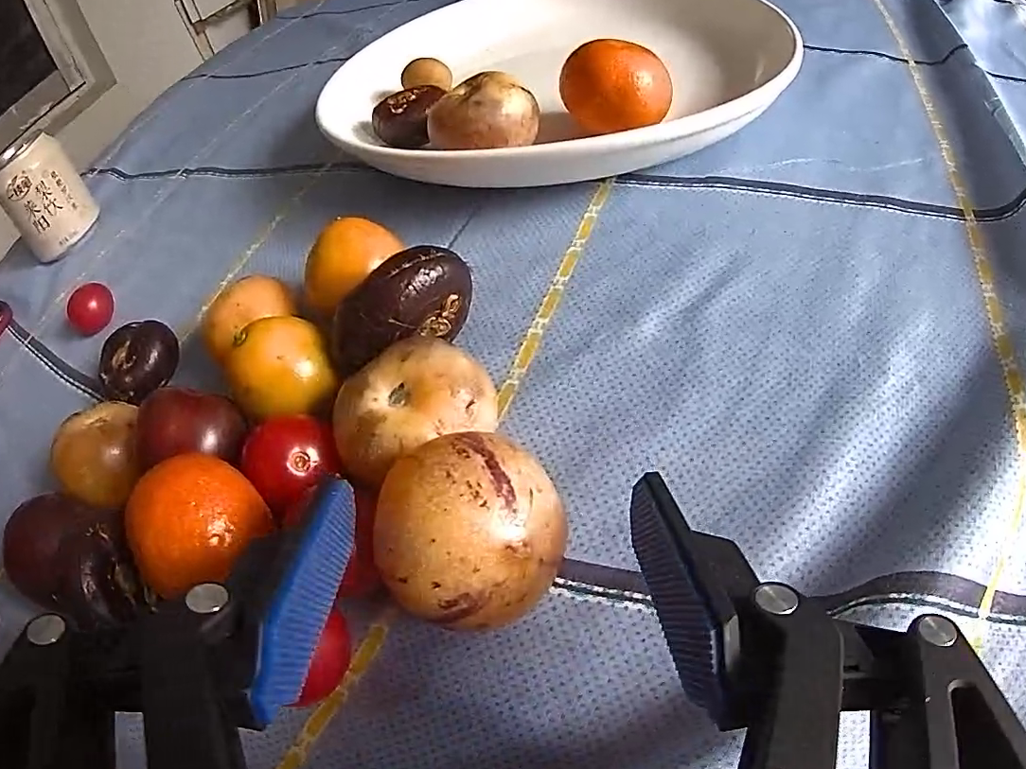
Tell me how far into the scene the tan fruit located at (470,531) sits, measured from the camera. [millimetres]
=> 110 mm
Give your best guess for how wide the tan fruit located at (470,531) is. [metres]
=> 0.042 m
